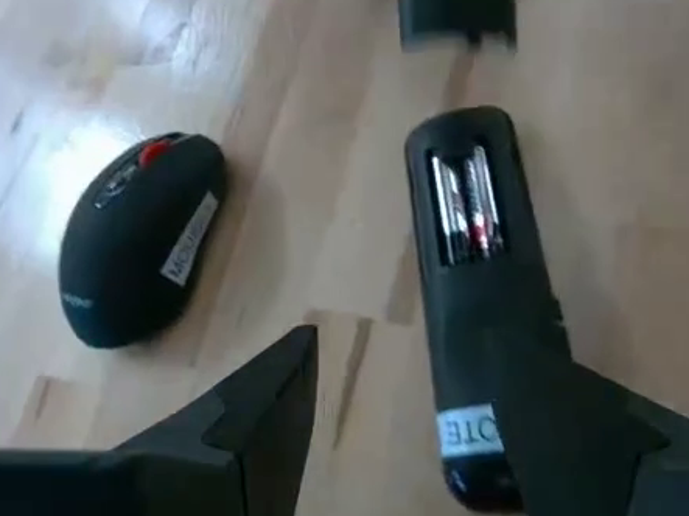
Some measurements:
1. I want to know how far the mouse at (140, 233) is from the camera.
0.205 meters
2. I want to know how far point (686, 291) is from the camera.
0.155 meters
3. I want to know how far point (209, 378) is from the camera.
0.205 meters
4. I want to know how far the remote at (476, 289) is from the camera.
0.158 meters
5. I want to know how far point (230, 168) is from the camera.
0.242 meters
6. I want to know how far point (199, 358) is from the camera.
0.210 meters
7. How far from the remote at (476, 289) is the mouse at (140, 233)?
0.134 meters
